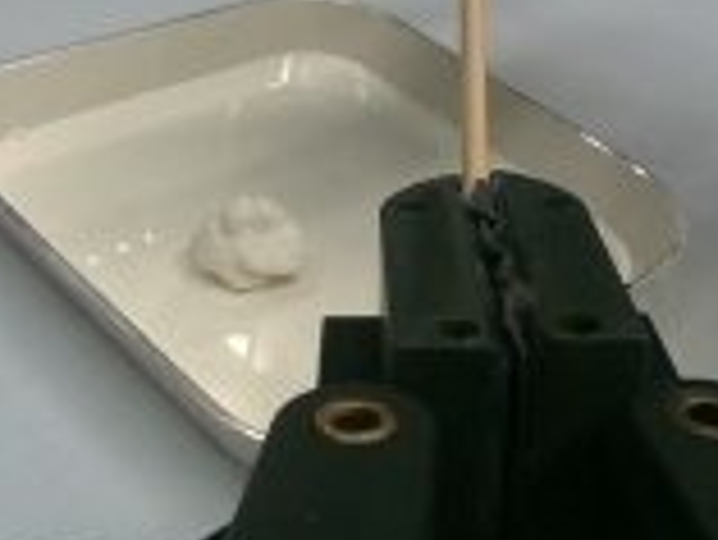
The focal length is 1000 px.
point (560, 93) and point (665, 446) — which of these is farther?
point (560, 93)

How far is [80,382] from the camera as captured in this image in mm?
208

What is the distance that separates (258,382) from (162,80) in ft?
0.381

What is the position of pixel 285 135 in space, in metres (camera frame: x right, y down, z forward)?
(-0.021, -0.039, 0.288)

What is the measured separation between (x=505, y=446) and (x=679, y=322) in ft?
0.633

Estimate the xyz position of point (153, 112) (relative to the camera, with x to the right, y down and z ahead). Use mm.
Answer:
(-58, -45, 283)

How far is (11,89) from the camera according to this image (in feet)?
0.843

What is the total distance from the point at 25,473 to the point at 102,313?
0.034 m

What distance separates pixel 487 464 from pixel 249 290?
16.1 cm

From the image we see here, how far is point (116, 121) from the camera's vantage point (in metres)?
0.277

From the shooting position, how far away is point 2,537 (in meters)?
0.178

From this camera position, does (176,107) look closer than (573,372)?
No

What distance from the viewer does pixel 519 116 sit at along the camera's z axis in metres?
0.293

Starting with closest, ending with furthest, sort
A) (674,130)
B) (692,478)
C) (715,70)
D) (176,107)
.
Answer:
(692,478) → (176,107) → (674,130) → (715,70)

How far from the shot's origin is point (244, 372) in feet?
0.708

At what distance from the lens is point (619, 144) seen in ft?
1.058

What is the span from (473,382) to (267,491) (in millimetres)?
20

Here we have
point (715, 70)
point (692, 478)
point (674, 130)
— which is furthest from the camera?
point (715, 70)

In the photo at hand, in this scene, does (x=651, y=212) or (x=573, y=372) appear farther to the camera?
(x=651, y=212)

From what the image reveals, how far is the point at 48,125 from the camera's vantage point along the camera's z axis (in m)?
0.267

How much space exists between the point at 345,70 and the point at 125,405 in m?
0.154

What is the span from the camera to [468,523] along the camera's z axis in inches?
3.12

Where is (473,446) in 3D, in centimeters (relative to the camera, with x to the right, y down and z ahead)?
(0.9, 1.4, 7.8)
